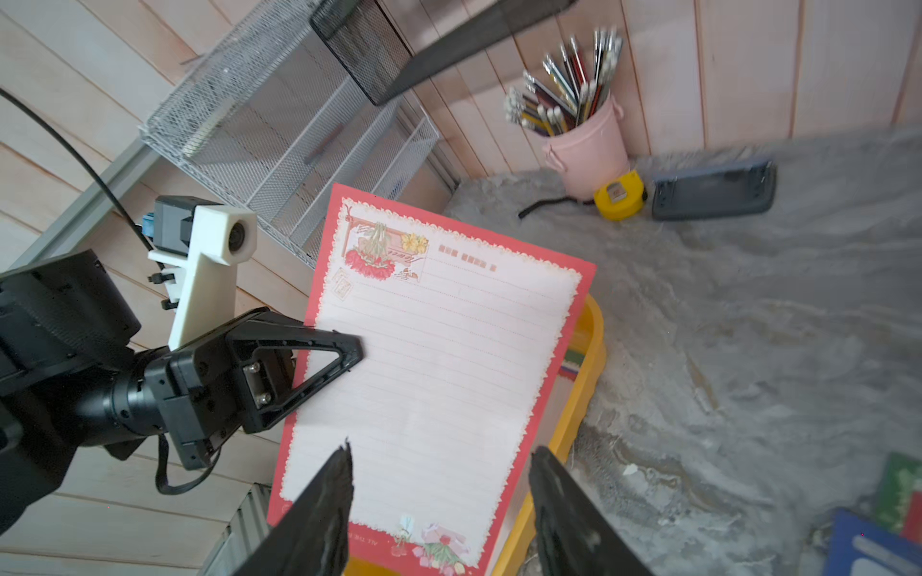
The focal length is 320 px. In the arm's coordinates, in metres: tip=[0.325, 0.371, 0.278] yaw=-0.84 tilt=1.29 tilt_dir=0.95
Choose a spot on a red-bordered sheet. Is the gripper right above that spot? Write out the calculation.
Red-bordered sheet: at (459, 303)
Where the gripper would land: (652, 556)
Gap right in the picture ~ -0.020 m
Gap up in the picture ~ 0.096 m
Picture right, in the arm's axes = (cos(yaw), sin(yaw)) = (cos(-0.84), sin(-0.84)) = (0.667, -0.745)
Picture up, in the arm's axes = (-sin(yaw), cos(yaw)) = (0.745, 0.667)
Move = gap right * picture right + gap up * picture up = -0.020 * (0.667, -0.745) + 0.096 * (0.745, 0.667) = (0.058, 0.079) m
Target = tip + move = (0.325, 0.371) + (0.058, 0.079) = (0.383, 0.450) m
Length of the move = sqrt(0.058**2 + 0.079**2) = 0.098 m
Lined up (within 0.02 m)? 0.098 >= 0.02, so no
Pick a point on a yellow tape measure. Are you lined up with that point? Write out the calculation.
Yellow tape measure: at (619, 197)
Where the gripper would land: (652, 556)
Gap right in the picture ~ 0.103 m, ignoring height (the point only appears left of the landing spot because of the viewpoint)
Gap up in the picture ~ 0.339 m
Picture right, in the arm's axes = (cos(yaw), sin(yaw)) = (cos(-0.84), sin(-0.84)) = (0.667, -0.745)
Picture up, in the arm's axes = (-sin(yaw), cos(yaw)) = (0.745, 0.667)
Move = gap right * picture right + gap up * picture up = 0.103 * (0.667, -0.745) + 0.339 * (0.745, 0.667) = (0.321, 0.149) m
Target = tip + move = (0.325, 0.371) + (0.321, 0.149) = (0.646, 0.520) m
Length of the move = sqrt(0.321**2 + 0.149**2) = 0.354 m
Lined up (within 0.02 m)? 0.354 >= 0.02, so no
